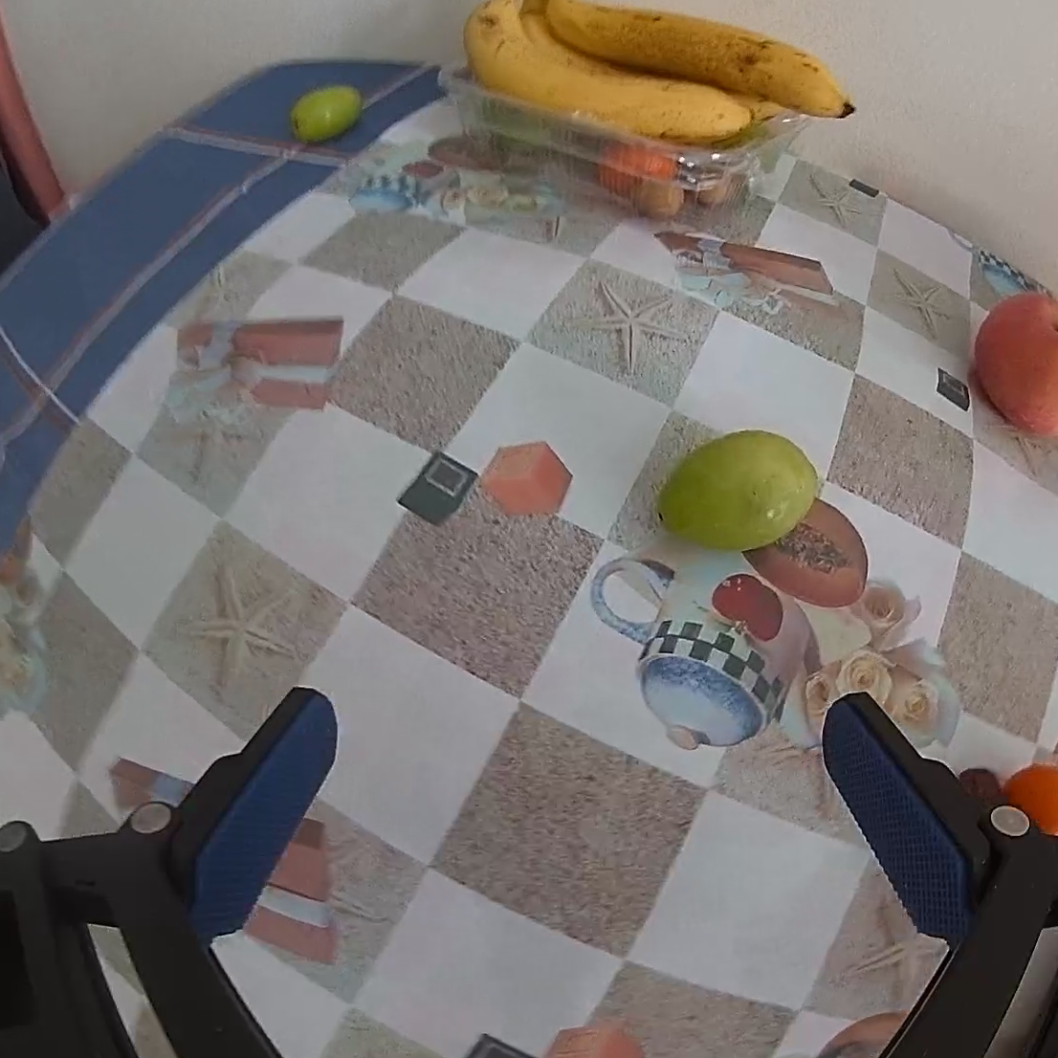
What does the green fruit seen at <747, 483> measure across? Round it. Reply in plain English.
The width across the green fruit seen at <747, 483> works out to 4 cm.
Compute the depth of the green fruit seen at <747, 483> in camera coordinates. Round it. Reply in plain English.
The camera depth at the green fruit seen at <747, 483> is 18 cm.
